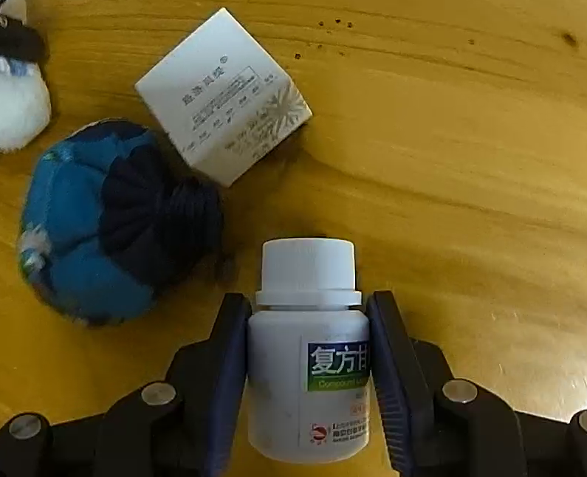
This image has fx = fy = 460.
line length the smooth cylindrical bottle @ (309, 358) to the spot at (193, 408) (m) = 0.029
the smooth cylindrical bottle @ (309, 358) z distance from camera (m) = 0.093
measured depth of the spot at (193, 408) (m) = 0.074
